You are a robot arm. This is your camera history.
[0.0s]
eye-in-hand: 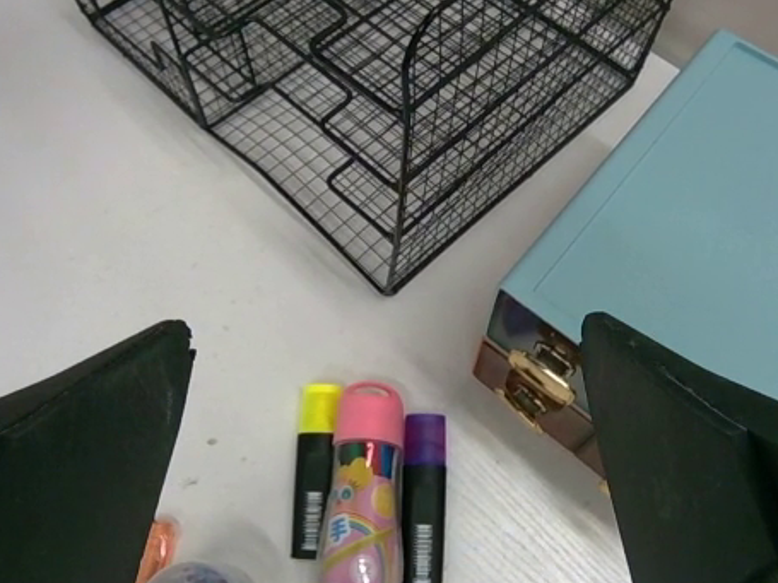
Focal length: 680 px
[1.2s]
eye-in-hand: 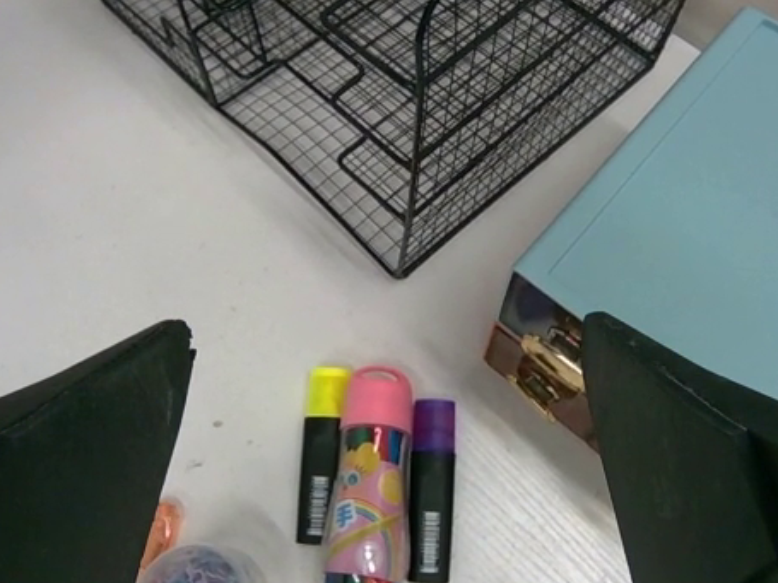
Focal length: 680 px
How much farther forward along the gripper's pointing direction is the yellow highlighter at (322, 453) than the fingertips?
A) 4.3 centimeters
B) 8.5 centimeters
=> B
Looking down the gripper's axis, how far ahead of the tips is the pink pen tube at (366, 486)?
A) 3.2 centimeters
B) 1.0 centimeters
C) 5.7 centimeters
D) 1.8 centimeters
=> C
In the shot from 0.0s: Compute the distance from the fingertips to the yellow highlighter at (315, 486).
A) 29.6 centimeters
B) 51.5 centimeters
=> A
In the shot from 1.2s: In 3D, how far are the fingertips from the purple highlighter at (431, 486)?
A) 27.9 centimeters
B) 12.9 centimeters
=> A
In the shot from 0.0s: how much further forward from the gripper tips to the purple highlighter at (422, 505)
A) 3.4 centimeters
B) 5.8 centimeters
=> B
